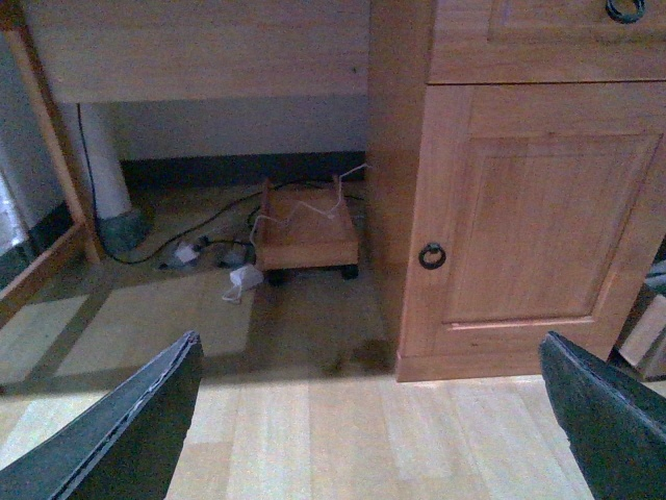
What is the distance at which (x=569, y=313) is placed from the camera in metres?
0.719

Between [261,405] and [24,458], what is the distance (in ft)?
2.415

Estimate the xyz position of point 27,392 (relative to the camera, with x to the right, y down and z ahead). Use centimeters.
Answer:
(-57.6, 25.8, 77.3)

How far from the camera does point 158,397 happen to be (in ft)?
0.258

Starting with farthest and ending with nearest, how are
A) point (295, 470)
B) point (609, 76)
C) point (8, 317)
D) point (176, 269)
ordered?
1. point (176, 269)
2. point (8, 317)
3. point (295, 470)
4. point (609, 76)

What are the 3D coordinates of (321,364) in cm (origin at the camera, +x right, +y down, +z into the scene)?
(-2.5, 22.2, 84.4)

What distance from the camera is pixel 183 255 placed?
117.1 centimetres

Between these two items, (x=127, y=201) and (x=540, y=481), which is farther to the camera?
(x=127, y=201)

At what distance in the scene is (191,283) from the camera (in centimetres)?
108.2

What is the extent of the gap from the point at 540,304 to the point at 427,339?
202 millimetres

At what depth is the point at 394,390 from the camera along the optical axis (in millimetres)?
784

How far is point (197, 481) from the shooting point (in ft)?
2.038

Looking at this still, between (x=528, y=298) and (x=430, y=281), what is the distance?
0.581 feet

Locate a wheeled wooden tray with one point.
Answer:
(304, 234)

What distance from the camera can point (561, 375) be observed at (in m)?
0.092

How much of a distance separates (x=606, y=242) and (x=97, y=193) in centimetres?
120.6

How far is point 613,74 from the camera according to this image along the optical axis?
51.7cm

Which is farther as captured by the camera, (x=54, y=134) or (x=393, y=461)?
(x=54, y=134)
